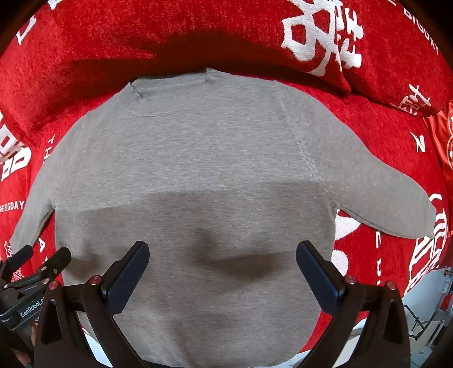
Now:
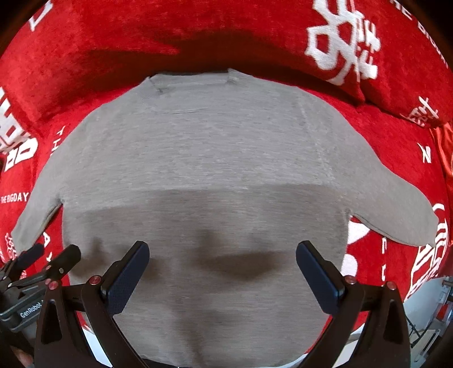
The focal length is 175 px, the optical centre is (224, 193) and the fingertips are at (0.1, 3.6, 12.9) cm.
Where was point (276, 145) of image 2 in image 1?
[254, 140]
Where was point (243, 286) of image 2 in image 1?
[233, 285]
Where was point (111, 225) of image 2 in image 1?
[97, 227]
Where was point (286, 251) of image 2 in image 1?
[270, 249]
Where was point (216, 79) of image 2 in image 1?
[194, 79]
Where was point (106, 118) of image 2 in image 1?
[91, 125]
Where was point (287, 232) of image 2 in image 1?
[267, 229]
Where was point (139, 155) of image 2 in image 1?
[120, 159]
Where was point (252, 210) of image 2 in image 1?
[230, 208]
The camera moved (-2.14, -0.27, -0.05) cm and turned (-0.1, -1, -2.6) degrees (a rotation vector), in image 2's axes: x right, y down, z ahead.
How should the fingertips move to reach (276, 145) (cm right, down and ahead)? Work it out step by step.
Same point in image 1: (254, 140)
Lens distortion: too large to triangulate
Depth by eye ≈ 20.2 cm
Right of the camera ≈ 6.3 cm
Down from the camera ≈ -6.0 cm
Offset = (right, down, depth) - fingertips = (6.3, -6.0, 20.2) - (0.1, 3.6, 12.9) = (6.2, -9.6, 7.3) cm
Would the fingertips close on that exact spot? no
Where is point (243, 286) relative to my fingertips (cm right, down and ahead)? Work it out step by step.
Same point in image 1: (233, 285)
Lens distortion: too large to triangulate
Depth by eye ≈ 17.0 cm
Right of the camera ≈ 2.1 cm
Down from the camera ≈ 10.1 cm
Offset = (right, down, depth) - fingertips = (2.1, 10.1, 17.0) - (0.1, 3.6, 12.9) = (2.0, 6.5, 4.1) cm
Would the fingertips close on that exact spot? no
